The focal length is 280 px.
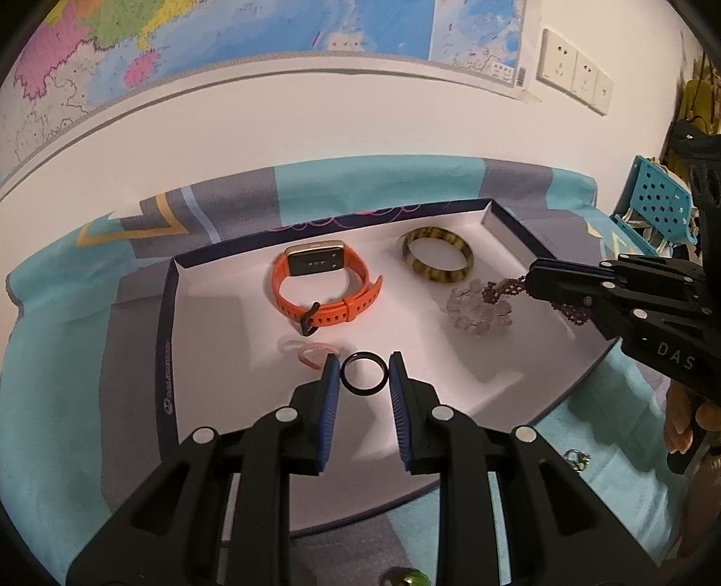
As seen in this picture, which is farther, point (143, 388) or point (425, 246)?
point (425, 246)

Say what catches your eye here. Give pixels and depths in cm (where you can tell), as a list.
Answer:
- mottled bangle (437, 256)
- black ring (364, 371)
- tray (216, 343): 15.8 cm
- pink ring (311, 350)
- orange watch (322, 284): 19.7 cm

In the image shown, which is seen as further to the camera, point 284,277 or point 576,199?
point 576,199

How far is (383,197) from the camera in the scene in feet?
0.939

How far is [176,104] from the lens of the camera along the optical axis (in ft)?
0.526

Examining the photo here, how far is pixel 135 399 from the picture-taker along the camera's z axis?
0.123 meters

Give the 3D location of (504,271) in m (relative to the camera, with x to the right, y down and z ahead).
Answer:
(0.127, -0.017, 0.223)

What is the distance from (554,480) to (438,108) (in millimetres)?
325

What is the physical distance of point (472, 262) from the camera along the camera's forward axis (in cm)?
21.5

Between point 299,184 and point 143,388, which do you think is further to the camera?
point 299,184

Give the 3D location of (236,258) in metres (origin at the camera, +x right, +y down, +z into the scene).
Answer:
(-0.094, -0.024, 0.192)

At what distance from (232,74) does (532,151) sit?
407 millimetres

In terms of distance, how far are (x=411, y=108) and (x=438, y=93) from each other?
0.125 ft

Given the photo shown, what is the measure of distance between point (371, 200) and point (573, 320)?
224mm

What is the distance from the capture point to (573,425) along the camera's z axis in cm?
13.0

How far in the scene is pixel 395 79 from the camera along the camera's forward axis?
8.44 inches

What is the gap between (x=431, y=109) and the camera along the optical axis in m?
0.249

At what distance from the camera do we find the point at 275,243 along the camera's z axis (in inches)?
7.81
